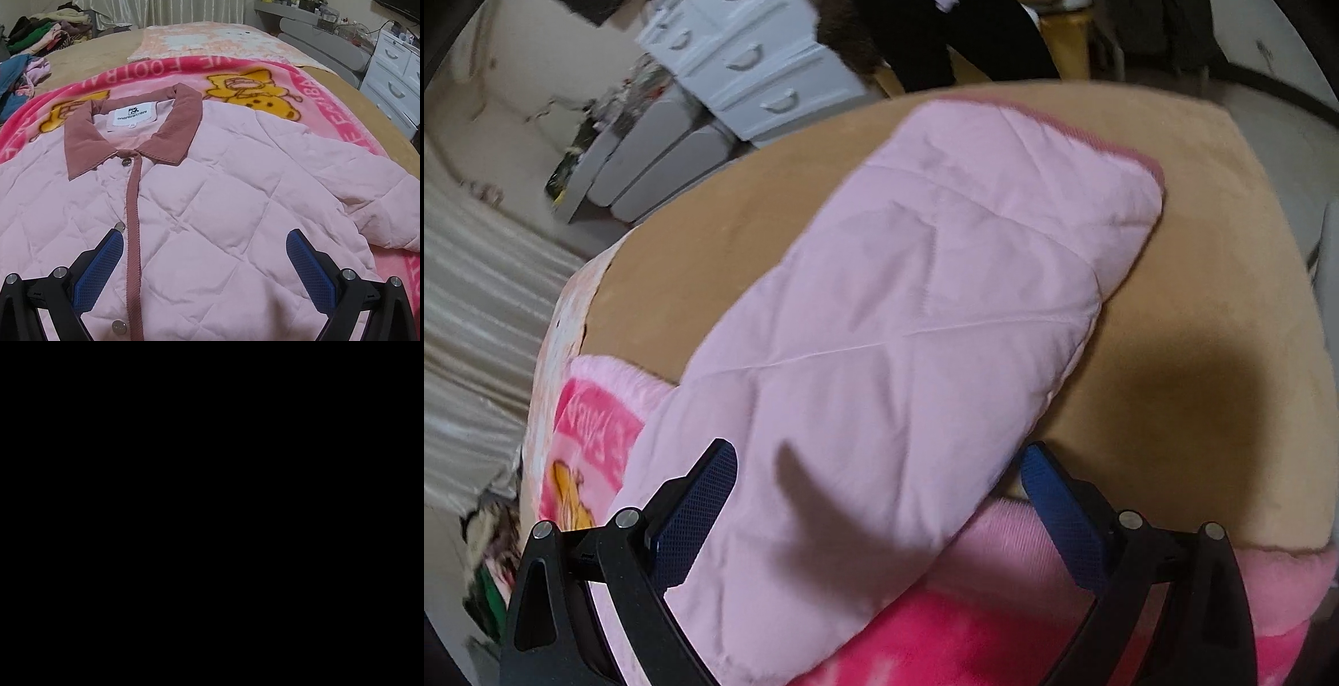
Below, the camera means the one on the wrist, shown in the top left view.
What's the camera-distance offset of the jacket at pixel x=203, y=182 beyond point x=281, y=220? Answer in cm. Reply in plain English. The jacket at pixel x=203, y=182 is 3.4 cm farther back.
If I drew a straight line from point x=281, y=220 to the blanket at pixel x=325, y=100, how long would it be? Answer in cm. Reply in plain English. I get 37.4 cm.
Is point x=158, y=308 nearer than 23 cm to the camera or not? Yep.
Kindly provide the distance between point x=296, y=84 and the jacket at pixel x=203, y=182. Answer in cm. Reply in plain English. That's roughly 39.0 cm.
Which is at less depth: the blanket at pixel x=325, y=100 or point x=268, y=251? Reply in plain English. Point x=268, y=251 is nearer.
Which is more close to camera, point x=125, y=333 or point x=296, y=84? Reply in plain English. Point x=125, y=333 is in front.
Can you tell how far point x=193, y=43 is from the camera? Answer in cm. Reply in plain English. About 70.7 cm.
depth of point x=123, y=192
Answer in cm. Reply in plain English. 20.9 cm.
